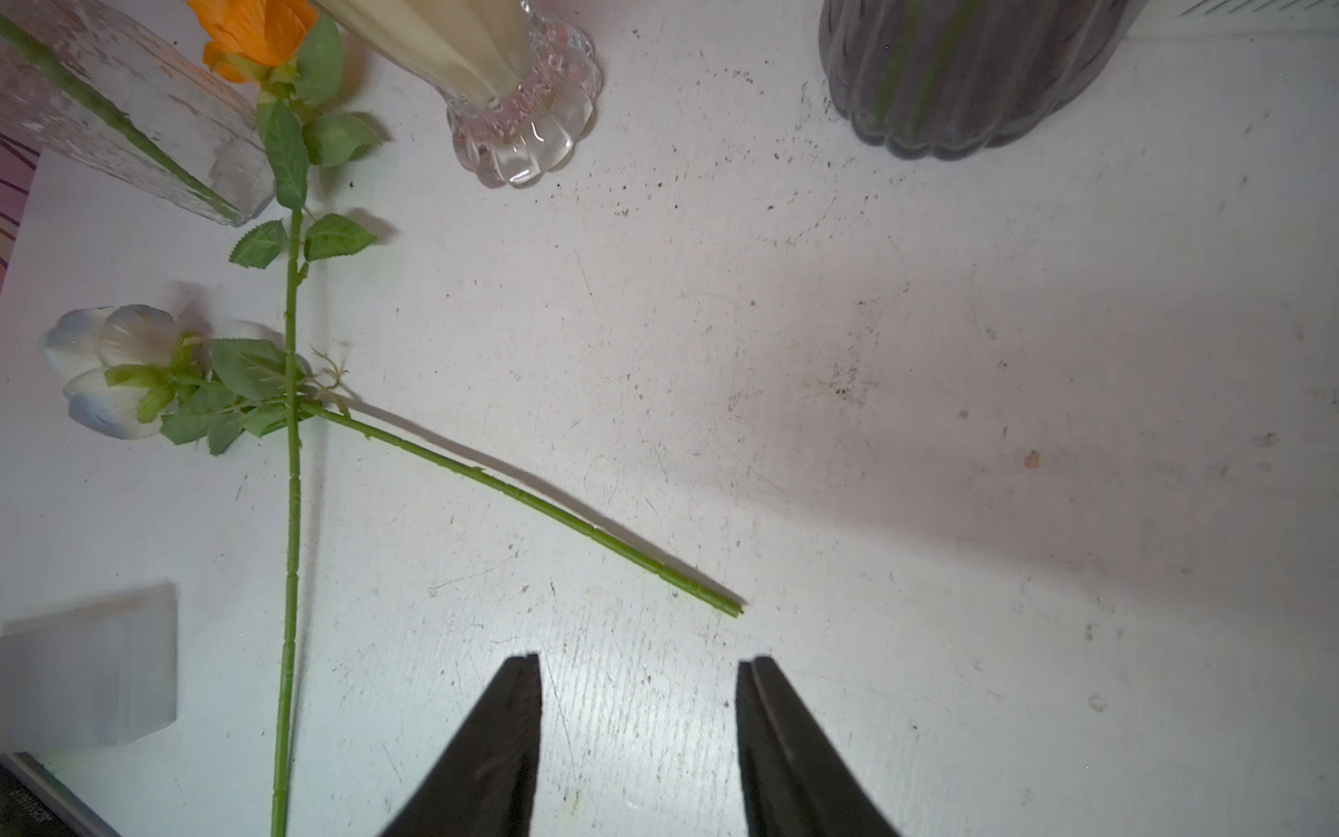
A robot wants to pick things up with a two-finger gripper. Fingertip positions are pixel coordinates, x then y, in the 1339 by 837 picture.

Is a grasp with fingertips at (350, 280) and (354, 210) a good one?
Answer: Yes

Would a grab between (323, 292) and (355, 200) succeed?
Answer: Yes

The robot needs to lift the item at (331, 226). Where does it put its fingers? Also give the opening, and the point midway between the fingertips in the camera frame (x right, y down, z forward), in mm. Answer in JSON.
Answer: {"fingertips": [[350, 283], [358, 205]], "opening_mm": 48, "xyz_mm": [-181, -100, 290]}

